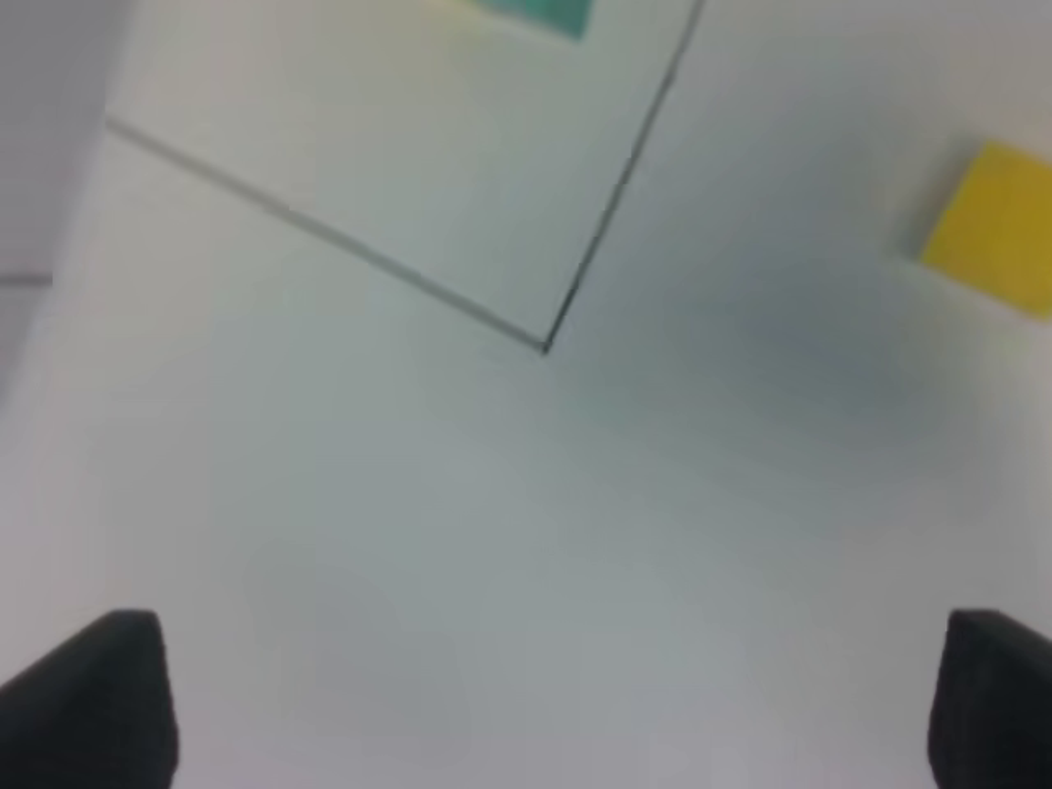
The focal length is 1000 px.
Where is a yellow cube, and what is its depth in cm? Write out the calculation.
Pixel: (995, 247)
Endpoints: (983, 292), (1042, 160)
Size in the image = √((1042 − 983)² + (292 − 160)²) = 145 px
Physical size ≈ 4.5 cm
Distance from the camera = focal length × physical size / size in the image = 1000 × 4.5 / 145 = 31.0 cm
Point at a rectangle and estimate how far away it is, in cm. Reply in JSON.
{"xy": [546, 344], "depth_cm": 40.4}
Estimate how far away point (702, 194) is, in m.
0.367
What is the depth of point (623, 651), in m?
0.401
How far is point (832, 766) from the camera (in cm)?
37.0
